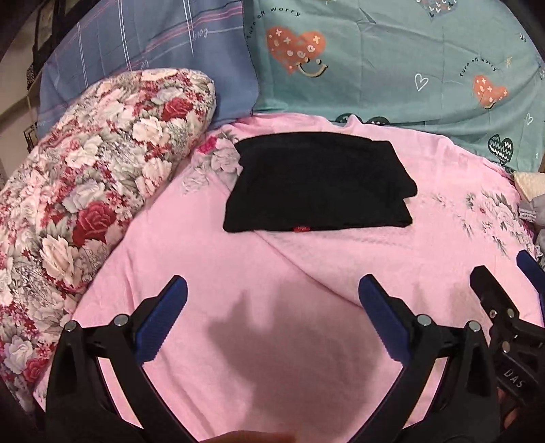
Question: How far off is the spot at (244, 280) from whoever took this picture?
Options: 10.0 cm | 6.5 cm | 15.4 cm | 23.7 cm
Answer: 23.7 cm

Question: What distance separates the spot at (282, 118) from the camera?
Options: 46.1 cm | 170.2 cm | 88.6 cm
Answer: 46.1 cm

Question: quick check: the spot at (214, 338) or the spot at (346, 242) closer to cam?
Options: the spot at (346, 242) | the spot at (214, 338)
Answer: the spot at (214, 338)

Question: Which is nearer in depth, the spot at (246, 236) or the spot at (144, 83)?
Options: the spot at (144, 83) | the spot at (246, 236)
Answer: the spot at (246, 236)

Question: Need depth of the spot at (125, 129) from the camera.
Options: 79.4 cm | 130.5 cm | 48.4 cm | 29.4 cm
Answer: 29.4 cm

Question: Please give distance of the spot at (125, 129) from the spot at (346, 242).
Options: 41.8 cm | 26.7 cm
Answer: 41.8 cm

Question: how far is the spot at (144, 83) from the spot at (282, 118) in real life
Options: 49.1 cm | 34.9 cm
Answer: 34.9 cm

